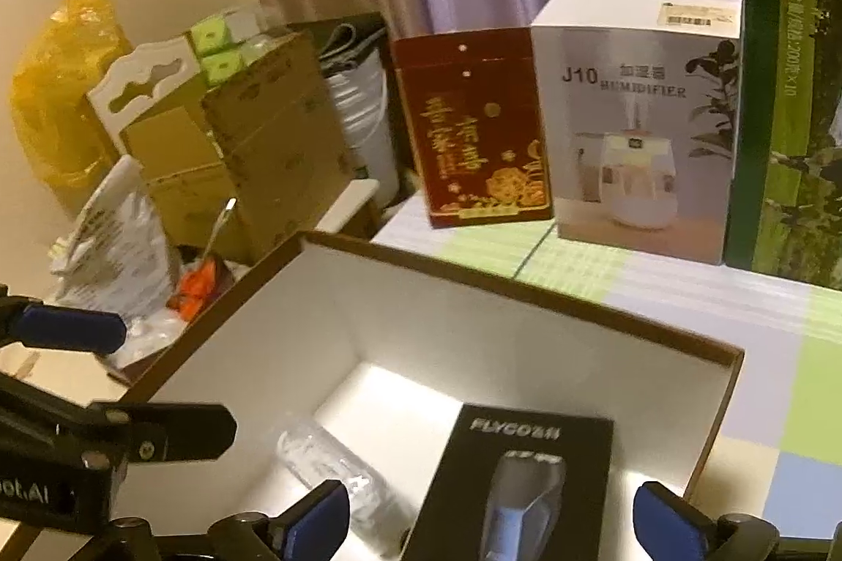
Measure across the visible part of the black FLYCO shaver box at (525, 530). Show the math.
Actual size ≈ 7.6 cm
Endpoints: (418, 516), (598, 541)
Size in pixels = √((598 - 418)² + (541 - 516)²) = 182 px
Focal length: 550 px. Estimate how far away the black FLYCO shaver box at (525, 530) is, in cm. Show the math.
Distance from the camera = focal length × actual size / size in pixels = 550 × 7.6 / 182 = 23.0 cm
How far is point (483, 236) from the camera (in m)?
0.447
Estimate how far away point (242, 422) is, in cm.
29.7
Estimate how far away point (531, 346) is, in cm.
25.4
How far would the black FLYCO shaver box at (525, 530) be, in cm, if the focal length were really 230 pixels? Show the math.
Distance from the camera = focal length × actual size / size in pixels = 230 × 7.6 / 182 = 9.6 cm
